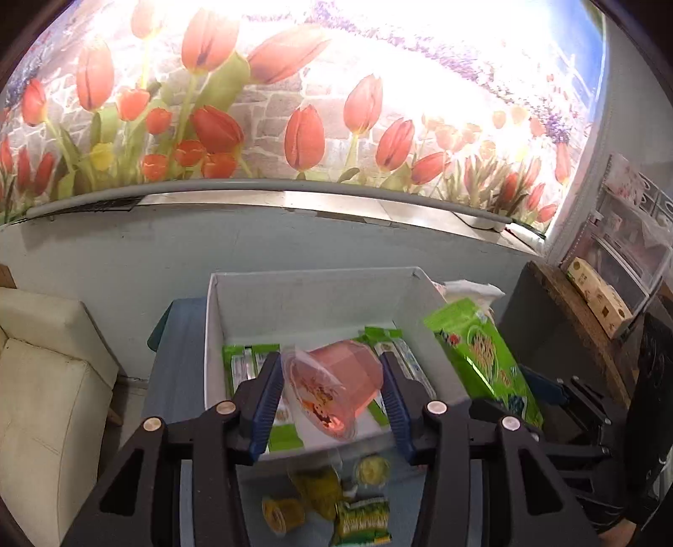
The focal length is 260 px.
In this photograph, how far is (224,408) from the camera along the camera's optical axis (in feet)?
0.239

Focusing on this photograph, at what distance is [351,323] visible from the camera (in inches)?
15.86

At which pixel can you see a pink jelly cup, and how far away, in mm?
(337, 385), 94 mm

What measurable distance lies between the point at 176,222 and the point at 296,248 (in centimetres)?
23.0

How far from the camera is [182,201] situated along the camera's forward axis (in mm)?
379

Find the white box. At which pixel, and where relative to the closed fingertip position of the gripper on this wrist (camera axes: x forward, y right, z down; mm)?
(311, 295), offset (209, -27, -29)

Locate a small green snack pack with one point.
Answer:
[364, 520]

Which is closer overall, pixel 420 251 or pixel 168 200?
pixel 168 200

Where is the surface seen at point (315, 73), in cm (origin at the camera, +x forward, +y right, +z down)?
(25.8, -2.2, -29.3)

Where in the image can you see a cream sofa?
(46,370)

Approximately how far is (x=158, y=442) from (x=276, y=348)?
0.295 metres

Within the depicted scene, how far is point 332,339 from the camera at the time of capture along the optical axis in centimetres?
38.3

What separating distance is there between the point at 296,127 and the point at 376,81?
0.137 meters

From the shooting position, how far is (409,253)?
1.681 feet

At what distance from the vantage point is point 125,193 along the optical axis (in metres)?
0.285

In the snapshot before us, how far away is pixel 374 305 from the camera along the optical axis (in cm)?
39.4

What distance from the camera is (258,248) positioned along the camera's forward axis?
1.494 feet

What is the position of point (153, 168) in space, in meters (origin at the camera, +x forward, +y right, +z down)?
(0.287, -0.268, -0.182)

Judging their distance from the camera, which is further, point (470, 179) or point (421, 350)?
point (470, 179)

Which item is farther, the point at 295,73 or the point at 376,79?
the point at 376,79

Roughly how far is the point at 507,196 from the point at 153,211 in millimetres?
745
